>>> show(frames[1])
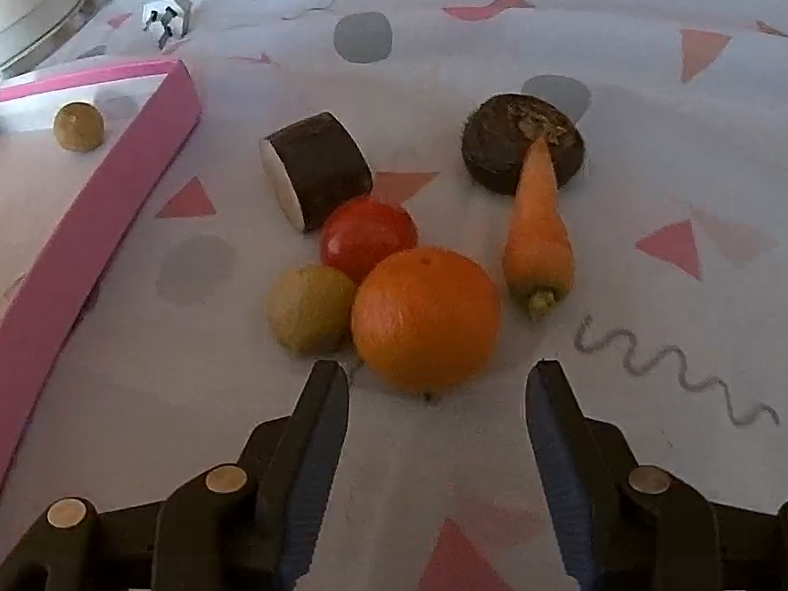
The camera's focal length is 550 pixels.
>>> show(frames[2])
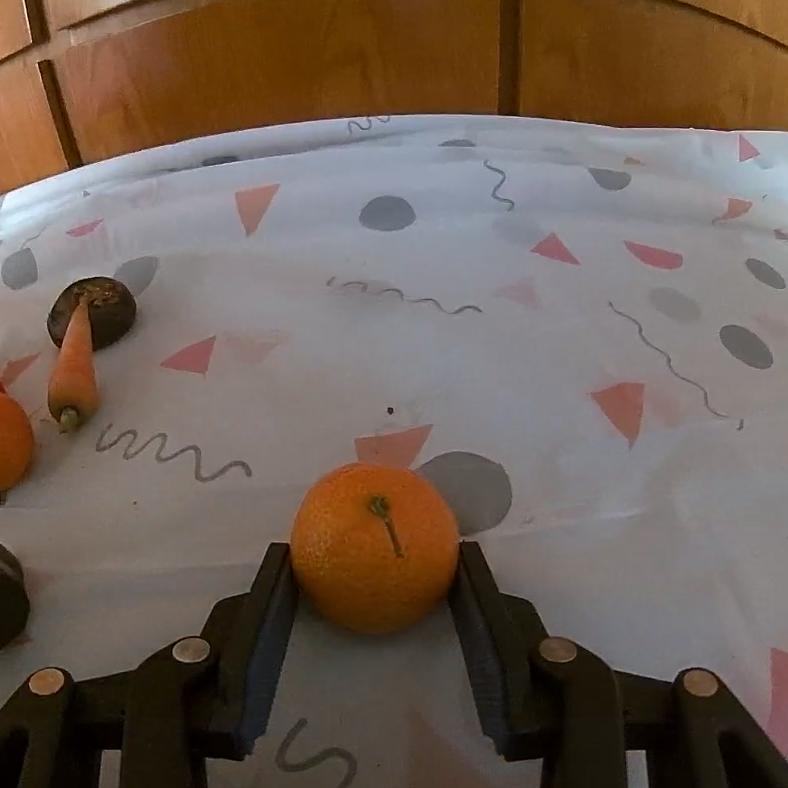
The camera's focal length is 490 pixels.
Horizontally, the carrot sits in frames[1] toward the right.
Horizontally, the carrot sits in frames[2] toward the left.
